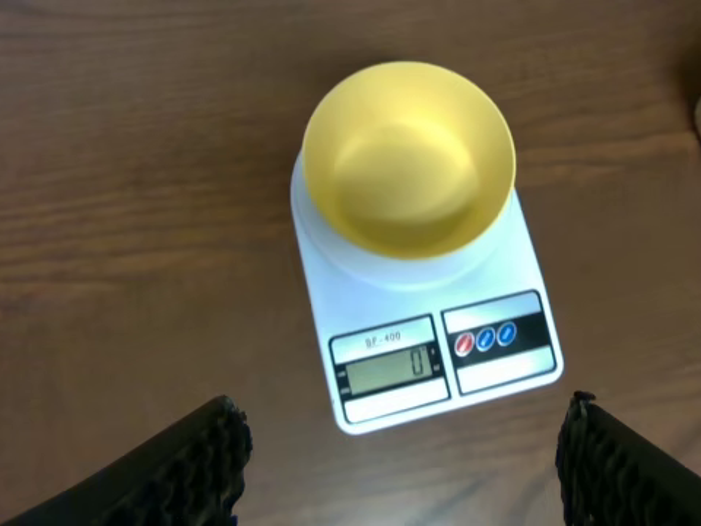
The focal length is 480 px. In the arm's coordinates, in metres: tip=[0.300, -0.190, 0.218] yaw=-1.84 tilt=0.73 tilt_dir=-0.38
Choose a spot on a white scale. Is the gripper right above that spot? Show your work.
White scale: pixel (438, 342)
Spot straight below the gripper: (372, 405)
Offset right in the picture ≈ 0.040 m
Offset up in the picture ≈ 0.039 m
Picture right, in the arm's axes = (cos(yaw), sin(yaw)) = (cos(-1.84), sin(-1.84)) = (-0.266, -0.964)
Picture up, in the arm's axes = (-sin(yaw), cos(yaw)) = (0.964, -0.266)
Move = offset right × picture right + offset up × picture up = 0.040 × (-0.266, -0.964) + 0.039 × (0.964, -0.266) = (0.027, -0.049) m
Goal = tip + move = (0.300, -0.190) + (0.027, -0.049) = (0.327, -0.239) m
Length of the move = √(0.027² + (-0.049)²) = 0.056 m
Lined up (within 0.02 m)? 0.056 ≥ 0.02, so no
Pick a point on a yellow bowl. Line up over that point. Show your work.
Yellow bowl: pixel (409, 148)
Spot straight below the gripper: (372, 405)
Offset right in the picture ≈ 0.018 m
Offset up in the picture ≈ 0.161 m
Picture right, in the arm's axes = (cos(yaw), sin(yaw)) = (cos(-1.84), sin(-1.84)) = (-0.266, -0.964)
Picture up, in the arm's axes = (-sin(yaw), cos(yaw)) = (0.964, -0.266)
Move = offset right × picture right + offset up × picture up = 0.018 × (-0.266, -0.964) + 0.161 × (0.964, -0.266) = (0.150, -0.060) m
Goal = tip + move = (0.300, -0.190) + (0.150, -0.060) = (0.450, -0.250) m
Length of the move = √(0.150² + (-0.060)²) = 0.162 m
Lined up before the move (within 0.02 m)? 0.162 ≥ 0.02, so no
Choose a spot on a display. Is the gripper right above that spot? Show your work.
Display: pixel (396, 367)
Spot straight below the gripper: (372, 405)
Offset right in the picture ≈ 0.013 m
Offset up in the picture ≈ 0.023 m
Picture right, in the arm's axes = (cos(yaw), sin(yaw)) = (cos(-1.84), sin(-1.84)) = (-0.266, -0.964)
Picture up, in the arm's axes = (-sin(yaw), cos(yaw)) = (0.964, -0.266)
Move = offset right × picture right + offset up × picture up = 0.013 × (-0.266, -0.964) + 0.023 × (0.964, -0.266) = (0.019, -0.019) m
Goal = tip + move = (0.300, -0.190) + (0.019, -0.019) = (0.319, -0.209) m
Length of the move = √(0.019² + (-0.019)²) = 0.027 m
Lined up (within 0.02 m)? 0.027 ≥ 0.02, so no
